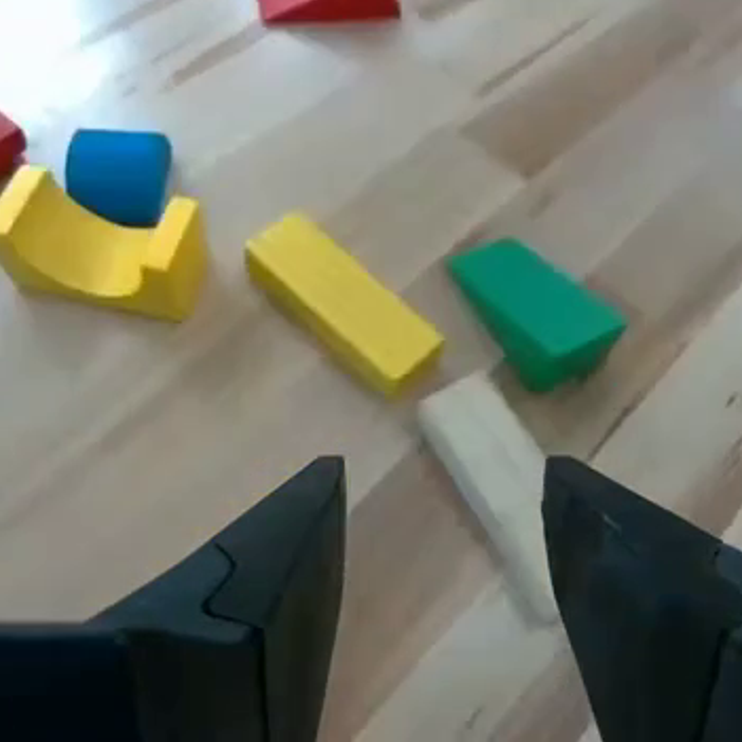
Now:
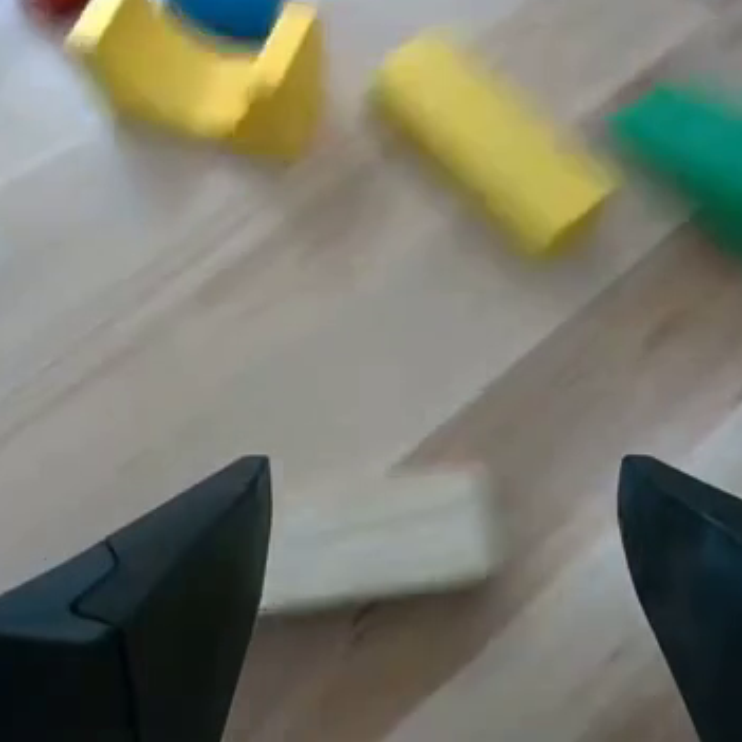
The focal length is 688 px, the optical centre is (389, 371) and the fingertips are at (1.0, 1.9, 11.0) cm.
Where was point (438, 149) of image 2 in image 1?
[305, 308]
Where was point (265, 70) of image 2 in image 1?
[157, 251]
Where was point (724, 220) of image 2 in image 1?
[531, 359]
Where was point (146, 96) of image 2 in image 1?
[51, 273]
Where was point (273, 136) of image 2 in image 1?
[165, 302]
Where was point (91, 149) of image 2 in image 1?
[1, 315]
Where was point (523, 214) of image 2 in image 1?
[379, 358]
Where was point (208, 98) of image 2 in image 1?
[106, 272]
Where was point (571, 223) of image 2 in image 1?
[416, 364]
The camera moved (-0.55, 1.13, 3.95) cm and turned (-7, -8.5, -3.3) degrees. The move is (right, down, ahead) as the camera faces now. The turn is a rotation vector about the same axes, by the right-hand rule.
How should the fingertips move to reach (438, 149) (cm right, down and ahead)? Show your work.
Match in image 1: (305, 308)
Lens distortion: small
With the camera's turn undone = (305, 308) rotated by (7, 8.5, 3.3) degrees = (413, 221)
Shift in y = 221 − 149 = 72 px
Pixels from centre = 221 − 371 = -150 px
Depth = (focal length × move down − pixels from centre × move ahead) ÷ shift = (688 × 1.13 − (-150) × 3.95) ÷ 72 = (777.44 − (-592.5)) ÷ 72 = 1369.94 ÷ 72 = 19.0 cm
Right of the camera = (x − centre x) × depth ÷ focal length = (438 − 389) × 19.0 ÷ 688 = 1.4 cm
Down from the camera = (y − centre y) × depth ÷ focal length = (149 − 371) × 19.0 ÷ 688 = -6.1 cm
From the fingertips = (right, down, depth) − fingertips = (1.4, -6.1, 19.0) − (1.0, 1.9, 11.0) = (0.4, -8.0, 8.0) cm
Between the fingers? no
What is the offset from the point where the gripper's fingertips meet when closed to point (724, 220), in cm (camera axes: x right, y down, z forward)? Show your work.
Match in image 1: (531, 359)
Lens distortion: small
With the camera's turn undone = (531, 359) rotated by (7, 8.5, 3.3) degrees = (647, 284)
Shift in x = 647 − 724 = -77 px
Pixels from centre = 647 − 389 = 258 px
Depth = (focal length × move right − pixels from centre × move ahead) ÷ shift = (688 × (-0.55) − 258 × 3.95) ÷ (-77) = (-378.4 − 1019.1) ÷ (-77) = -1397.5 ÷ (-77) = 18.1 cm
Right of the camera = (x − centre x) × depth ÷ focal length = (724 − 389) × 18.1 ÷ 688 = 8.8 cm
Down from the camera = (y − centre y) × depth ÷ focal length = (220 − 371) × 18.1 ÷ 688 = -4.0 cm
From the fingertips = (right, down, depth) − fingertips = (8.8, -4.0, 18.1) − (1.0, 1.9, 11.0) = (7.8, -5.9, 7.1) cm
Between the fingers? no
